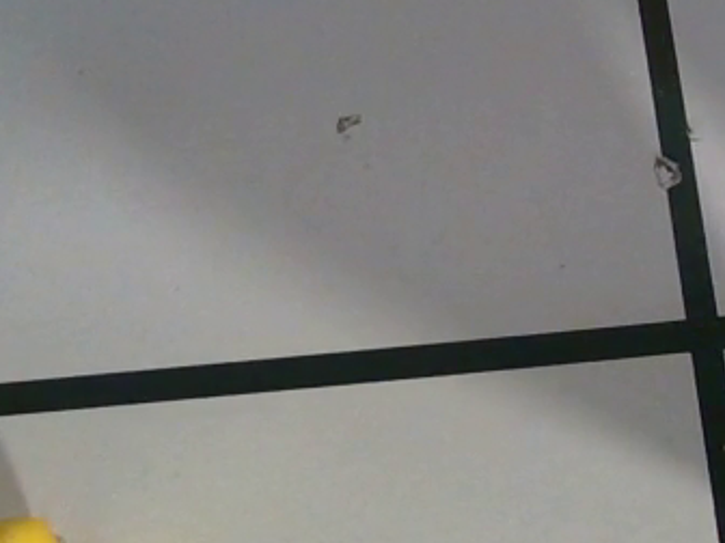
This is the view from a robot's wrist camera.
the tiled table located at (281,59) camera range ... 0.114 m.
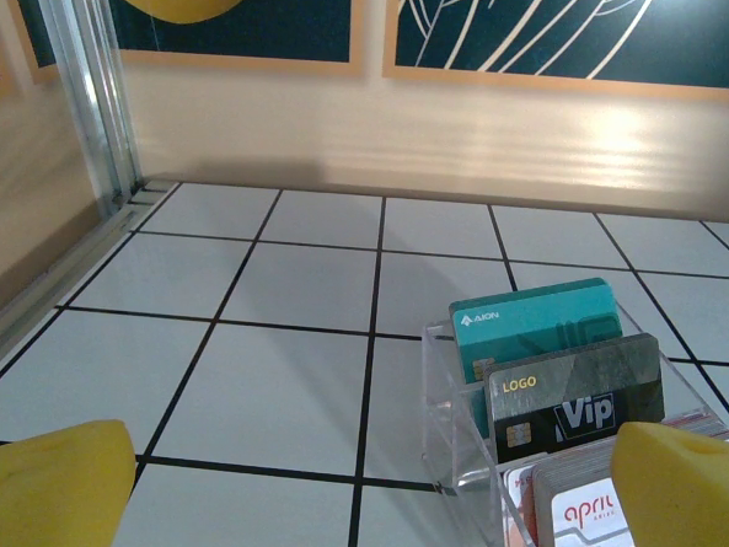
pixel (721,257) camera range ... 0.401 m.
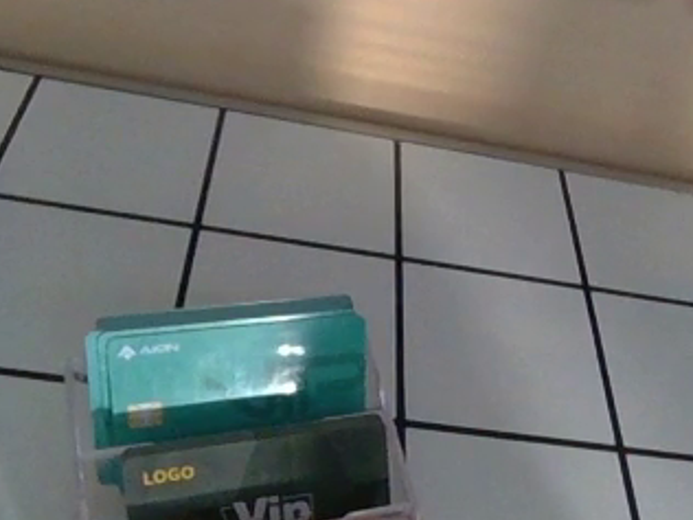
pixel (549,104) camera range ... 0.529 m.
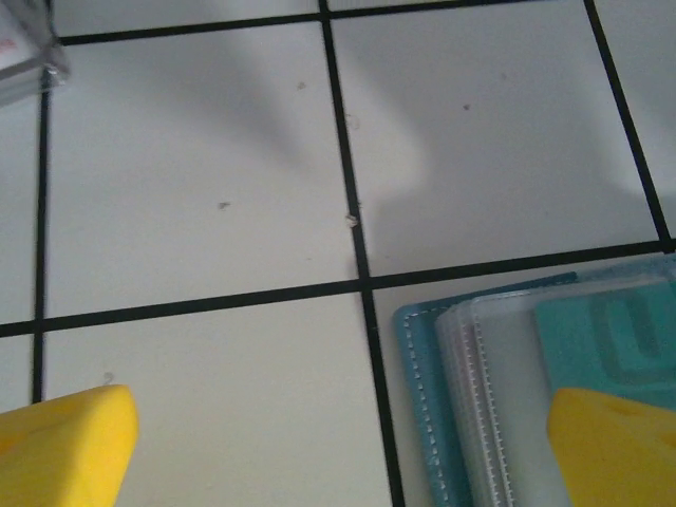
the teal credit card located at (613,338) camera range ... 0.122 m.
